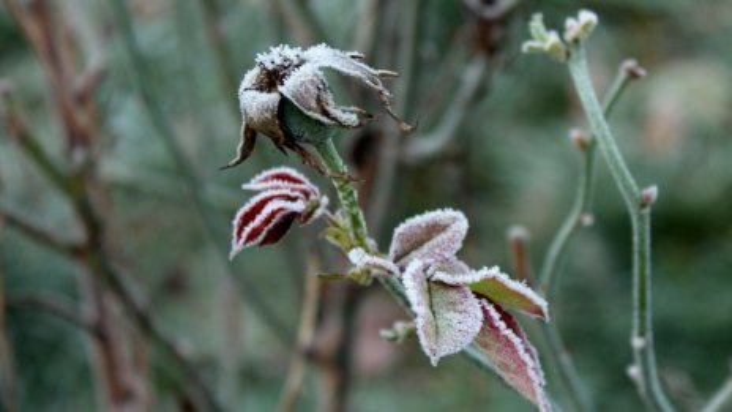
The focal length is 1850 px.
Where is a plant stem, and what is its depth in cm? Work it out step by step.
Position in the image: (363, 242)
Edges: (316, 146), (489, 371)
Apparent span = √((489 - 316)² + (371 - 146)²) = 284 px
True span ≈ 6.2 cm
Depth = focal length · true span / apparent span = 1850 · 6.2 / 284 = 40.4 cm
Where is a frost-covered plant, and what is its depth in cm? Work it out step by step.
Position in the image: (415, 240)
Edges: (245, 76), (548, 408)
Apparent span = √((548 - 245)² + (408 - 76)²) = 449 px
True span ≈ 9.7 cm
Depth = focal length · true span / apparent span = 1850 · 9.7 / 449 = 40.0 cm
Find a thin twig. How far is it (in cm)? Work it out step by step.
Position in the image: (581, 190)
Edges: (546, 291), (628, 60)
Apparent span = √((628 - 546)² + (291 - 60)²) = 245 px
True span ≈ 6.8 cm
Depth = focal length · true span / apparent span = 1850 · 6.8 / 245 = 51.3 cm
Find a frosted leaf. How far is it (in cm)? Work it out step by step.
Position in the image: (440, 313)
Edges: (410, 262), (463, 348)
Apparent span = √((463 - 410)² + (348 - 262)²) = 101 px
True span ≈ 2.1 cm
Depth = focal length · true span / apparent span = 1850 · 2.1 / 101 = 38.5 cm
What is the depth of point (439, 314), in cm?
39.1
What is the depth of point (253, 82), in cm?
38.5
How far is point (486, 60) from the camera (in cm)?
70.0
